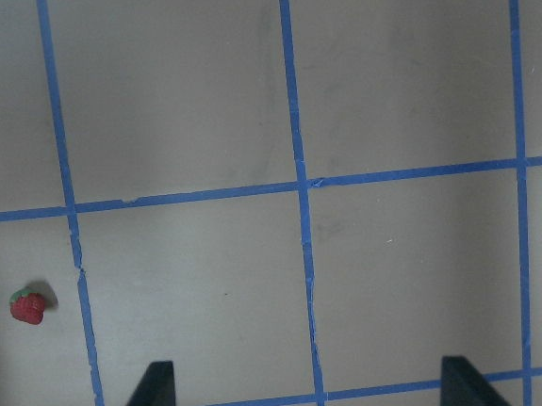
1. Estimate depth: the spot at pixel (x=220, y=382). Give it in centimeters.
Around 47.8 centimeters.
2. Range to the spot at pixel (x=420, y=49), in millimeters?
Around 450 millimeters.
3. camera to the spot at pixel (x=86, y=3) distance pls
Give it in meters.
Around 0.437 meters.
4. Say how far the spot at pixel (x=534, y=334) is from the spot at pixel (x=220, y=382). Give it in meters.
Around 0.355 meters.
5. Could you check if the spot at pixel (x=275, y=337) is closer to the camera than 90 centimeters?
Yes.
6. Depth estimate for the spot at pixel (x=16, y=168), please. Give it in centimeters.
Around 44.9 centimeters.
